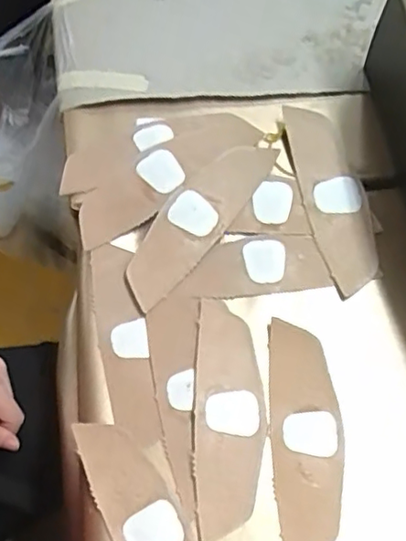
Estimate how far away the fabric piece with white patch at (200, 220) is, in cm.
50.9
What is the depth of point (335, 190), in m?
0.513
